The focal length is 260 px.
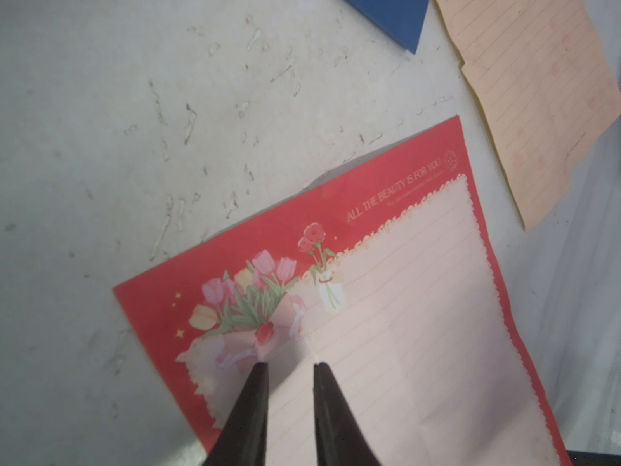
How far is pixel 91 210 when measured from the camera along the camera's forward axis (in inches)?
2.83

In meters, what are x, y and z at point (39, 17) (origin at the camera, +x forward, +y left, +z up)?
(0.064, 0.073, 0.054)

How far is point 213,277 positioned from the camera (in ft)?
0.291

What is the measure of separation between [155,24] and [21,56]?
0.035m

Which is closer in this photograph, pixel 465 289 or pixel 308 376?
pixel 308 376

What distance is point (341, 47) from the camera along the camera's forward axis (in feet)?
0.353

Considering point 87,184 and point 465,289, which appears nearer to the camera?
point 87,184

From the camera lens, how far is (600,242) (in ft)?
0.743

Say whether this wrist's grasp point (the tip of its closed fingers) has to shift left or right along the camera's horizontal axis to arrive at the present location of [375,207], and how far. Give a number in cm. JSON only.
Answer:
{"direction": "right", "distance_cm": 3.5}

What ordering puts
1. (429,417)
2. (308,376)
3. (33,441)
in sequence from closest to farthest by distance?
(33,441) → (308,376) → (429,417)

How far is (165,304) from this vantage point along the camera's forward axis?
82 mm

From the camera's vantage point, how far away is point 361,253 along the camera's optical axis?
117 mm

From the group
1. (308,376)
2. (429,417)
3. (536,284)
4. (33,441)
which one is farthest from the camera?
(536,284)

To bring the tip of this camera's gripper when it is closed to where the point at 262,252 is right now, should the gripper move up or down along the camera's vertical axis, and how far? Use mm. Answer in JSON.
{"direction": "up", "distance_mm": 43}

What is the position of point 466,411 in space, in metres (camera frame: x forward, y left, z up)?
(0.155, -0.088, -0.095)

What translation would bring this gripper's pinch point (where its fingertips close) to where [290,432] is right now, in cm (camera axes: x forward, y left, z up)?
(1.0, 0.2, -2.5)

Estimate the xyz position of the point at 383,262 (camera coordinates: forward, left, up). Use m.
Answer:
(0.123, -0.033, -0.013)

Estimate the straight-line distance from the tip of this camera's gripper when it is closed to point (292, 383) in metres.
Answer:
0.011

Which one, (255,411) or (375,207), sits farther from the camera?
(375,207)

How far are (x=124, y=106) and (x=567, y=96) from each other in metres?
0.263

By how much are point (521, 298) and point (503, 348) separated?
3.2 cm

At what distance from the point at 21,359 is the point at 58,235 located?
0.033m

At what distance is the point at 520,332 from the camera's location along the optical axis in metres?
0.178

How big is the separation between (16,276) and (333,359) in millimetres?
108

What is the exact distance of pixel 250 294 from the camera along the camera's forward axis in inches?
3.74

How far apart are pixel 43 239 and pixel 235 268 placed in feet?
0.176

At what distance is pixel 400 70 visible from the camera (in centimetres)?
12.3
